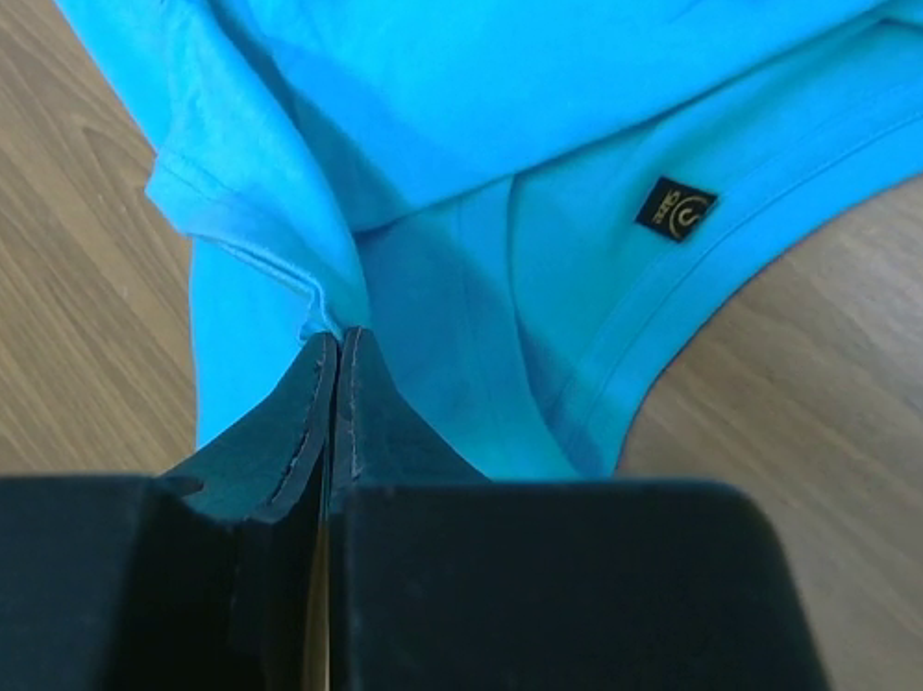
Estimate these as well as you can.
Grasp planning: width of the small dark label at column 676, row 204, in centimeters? 1.6 cm
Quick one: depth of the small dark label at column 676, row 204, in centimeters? 20.8 cm
